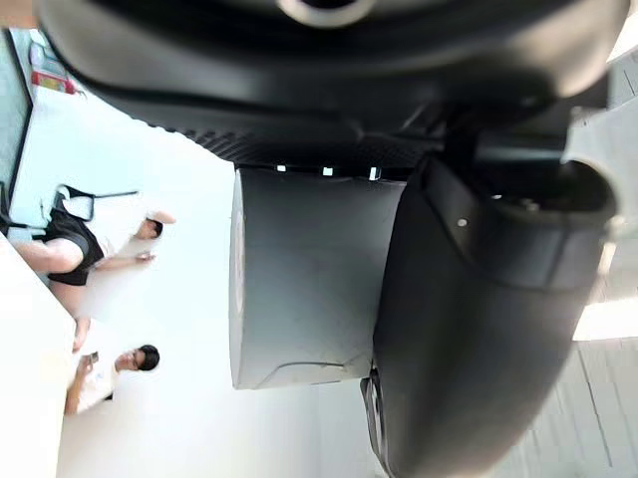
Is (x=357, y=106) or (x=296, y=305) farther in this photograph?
(x=296, y=305)

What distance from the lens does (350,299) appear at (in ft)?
0.253

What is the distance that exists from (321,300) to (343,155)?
0.117ft

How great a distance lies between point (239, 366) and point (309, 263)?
0.034 meters

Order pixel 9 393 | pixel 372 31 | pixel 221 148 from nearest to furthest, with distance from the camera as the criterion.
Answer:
pixel 372 31 < pixel 221 148 < pixel 9 393

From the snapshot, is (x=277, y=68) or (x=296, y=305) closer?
(x=277, y=68)

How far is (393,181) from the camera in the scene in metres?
0.085

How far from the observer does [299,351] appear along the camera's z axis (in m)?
0.078

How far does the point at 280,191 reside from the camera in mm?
78

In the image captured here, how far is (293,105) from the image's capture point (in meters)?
0.045

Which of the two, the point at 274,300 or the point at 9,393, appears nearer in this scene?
the point at 274,300

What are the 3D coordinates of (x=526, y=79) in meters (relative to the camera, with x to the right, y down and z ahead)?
(0.026, -0.024, 0.040)

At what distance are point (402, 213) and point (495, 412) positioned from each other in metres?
0.041

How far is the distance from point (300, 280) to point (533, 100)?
5.7 centimetres

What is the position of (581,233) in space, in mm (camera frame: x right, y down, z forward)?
(32, -3, 39)

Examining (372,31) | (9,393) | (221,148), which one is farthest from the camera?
(9,393)

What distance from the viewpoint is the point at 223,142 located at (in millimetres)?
61

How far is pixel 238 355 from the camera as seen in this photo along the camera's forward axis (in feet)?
0.263

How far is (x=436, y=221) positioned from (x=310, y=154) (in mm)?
34

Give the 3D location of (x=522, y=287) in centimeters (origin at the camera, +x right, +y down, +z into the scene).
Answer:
(2.7, 0.5, 4.2)

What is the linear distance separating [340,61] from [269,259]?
47 millimetres

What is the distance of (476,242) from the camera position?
4.2cm

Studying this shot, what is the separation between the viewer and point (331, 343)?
7.9 centimetres
